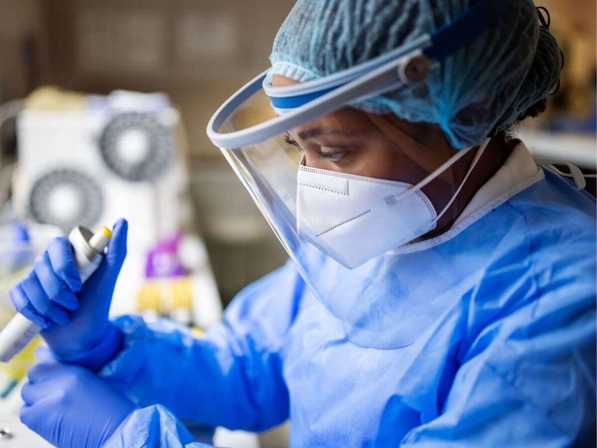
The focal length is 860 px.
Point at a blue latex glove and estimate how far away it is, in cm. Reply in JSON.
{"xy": [73, 301], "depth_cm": 74.8}
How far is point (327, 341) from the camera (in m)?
0.730
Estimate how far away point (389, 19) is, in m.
0.580
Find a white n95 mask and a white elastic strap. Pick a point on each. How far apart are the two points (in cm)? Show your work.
White n95 mask: pixel (366, 210), depth ≈ 64.3 cm
White elastic strap: pixel (444, 168), depth ≈ 62.9 cm
Difference across the image ≈ 6.3 cm
Depth difference = 64.3 - 62.9 = 1.4 cm
Straight-line distance = √(difference across the image² + depth difference²) = √(6.3² + 1.4²) = 6.5 cm
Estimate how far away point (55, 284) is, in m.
0.733
